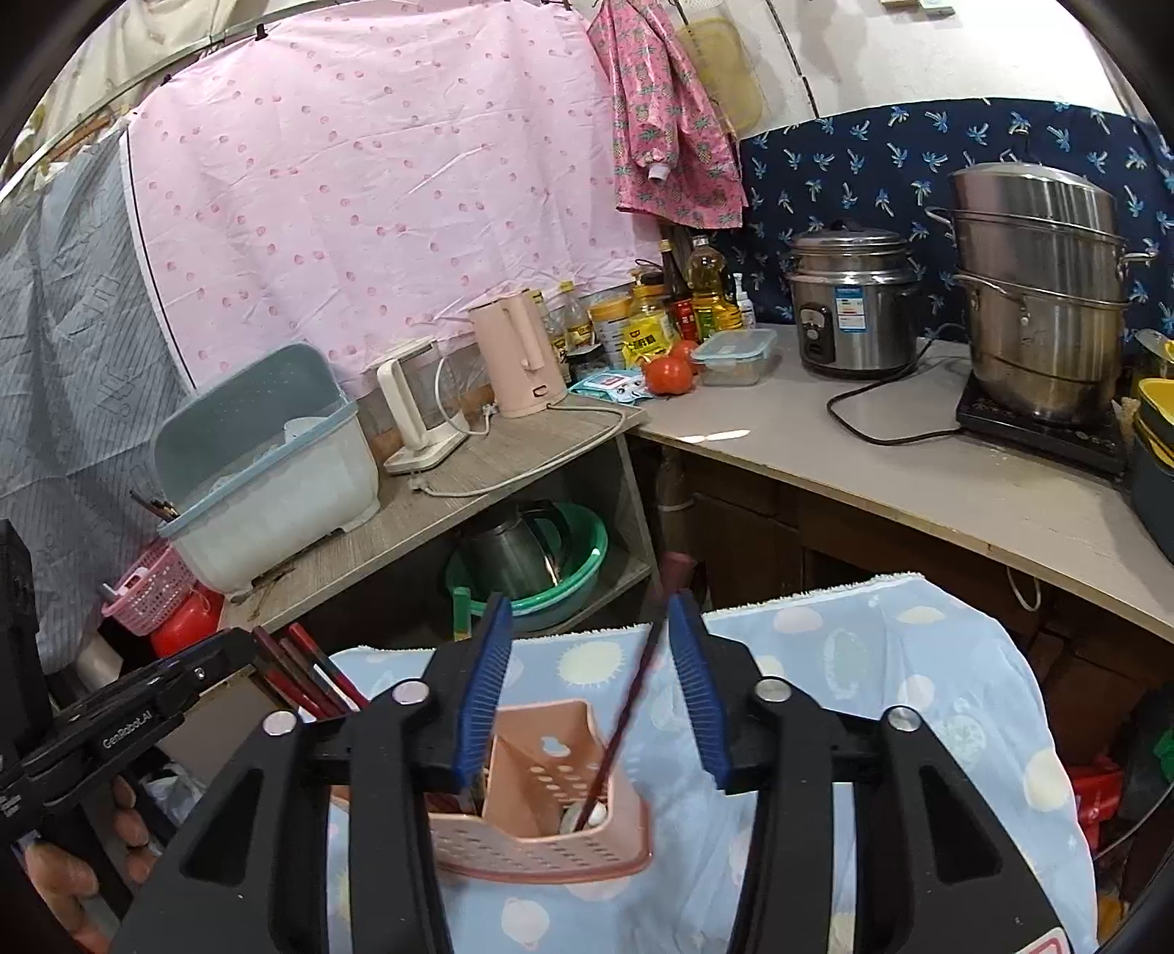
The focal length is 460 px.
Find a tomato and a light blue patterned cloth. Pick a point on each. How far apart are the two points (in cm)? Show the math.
Tomato: at (666, 376), depth ≈ 82.7 cm
Light blue patterned cloth: at (890, 641), depth ≈ 29.0 cm
Difference across the image ≈ 35.1 cm
Depth difference = 82.7 - 29.0 = 53.7 cm
Straight-line distance = √(difference across the image² + depth difference²) = √(35.1² + 53.7²) = 64.2 cm
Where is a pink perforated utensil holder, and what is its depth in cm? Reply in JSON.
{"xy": [548, 750], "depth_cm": 23.1}
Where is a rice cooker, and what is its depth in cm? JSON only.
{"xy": [853, 282], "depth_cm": 58.9}
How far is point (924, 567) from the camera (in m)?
0.462
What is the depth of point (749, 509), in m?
0.812
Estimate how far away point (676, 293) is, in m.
1.005
